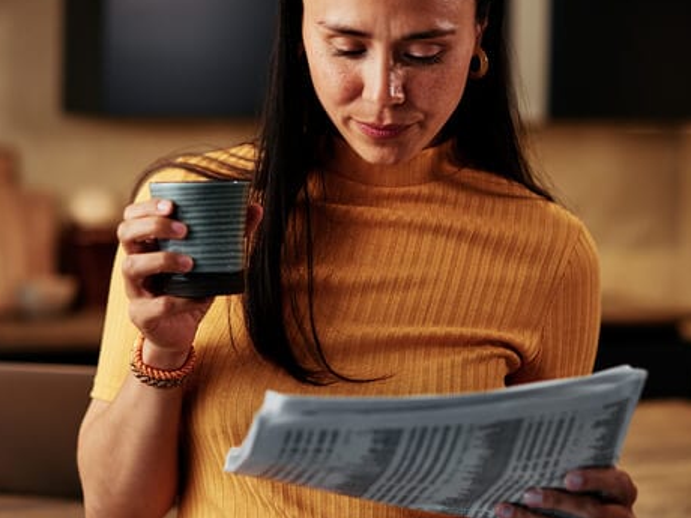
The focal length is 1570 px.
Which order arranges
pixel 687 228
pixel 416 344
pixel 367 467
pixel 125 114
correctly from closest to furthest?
pixel 367 467 → pixel 416 344 → pixel 125 114 → pixel 687 228

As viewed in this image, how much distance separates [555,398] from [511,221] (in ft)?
1.20

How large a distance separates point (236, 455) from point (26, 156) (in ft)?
10.4

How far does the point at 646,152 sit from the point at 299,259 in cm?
364

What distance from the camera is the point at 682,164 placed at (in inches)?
200

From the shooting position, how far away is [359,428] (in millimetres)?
1246

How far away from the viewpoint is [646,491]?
2.36 metres

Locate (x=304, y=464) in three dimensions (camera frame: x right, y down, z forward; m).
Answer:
(-0.03, 0.17, 1.26)

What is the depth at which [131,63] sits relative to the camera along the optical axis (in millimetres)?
3939

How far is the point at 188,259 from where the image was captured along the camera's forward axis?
4.38 feet

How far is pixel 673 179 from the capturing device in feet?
16.7

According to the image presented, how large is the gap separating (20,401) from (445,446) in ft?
3.43

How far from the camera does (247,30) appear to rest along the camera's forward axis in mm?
4054

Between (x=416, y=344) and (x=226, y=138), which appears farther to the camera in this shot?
(x=226, y=138)

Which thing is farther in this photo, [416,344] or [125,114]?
[125,114]

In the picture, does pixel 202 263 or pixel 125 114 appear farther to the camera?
pixel 125 114

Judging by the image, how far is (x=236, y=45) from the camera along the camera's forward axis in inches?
160

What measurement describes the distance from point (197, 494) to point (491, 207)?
16.7 inches

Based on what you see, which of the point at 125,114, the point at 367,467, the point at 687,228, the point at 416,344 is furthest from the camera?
the point at 687,228

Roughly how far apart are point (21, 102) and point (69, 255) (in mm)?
437

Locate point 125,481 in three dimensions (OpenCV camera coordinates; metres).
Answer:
(-0.21, 0.21, 1.48)

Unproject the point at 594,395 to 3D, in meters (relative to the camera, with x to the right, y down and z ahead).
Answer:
(0.21, 0.11, 1.31)

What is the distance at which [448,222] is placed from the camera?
62.8 inches
